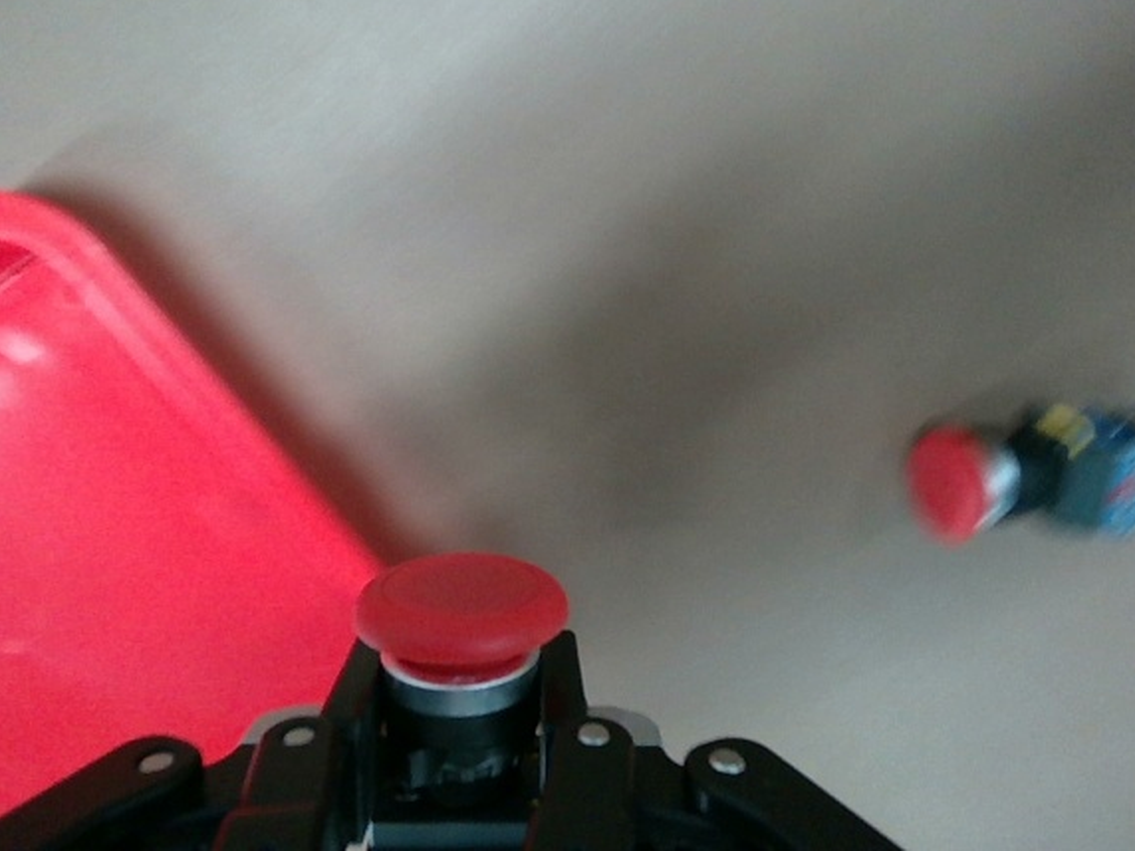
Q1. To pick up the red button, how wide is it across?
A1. 36 mm.

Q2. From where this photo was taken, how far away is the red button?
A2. 130 mm.

